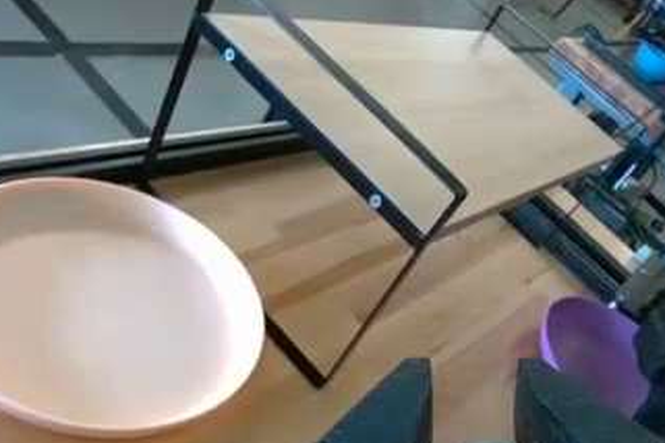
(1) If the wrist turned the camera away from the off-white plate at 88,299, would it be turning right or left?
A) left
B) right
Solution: B)
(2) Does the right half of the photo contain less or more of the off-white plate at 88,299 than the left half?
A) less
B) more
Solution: A)
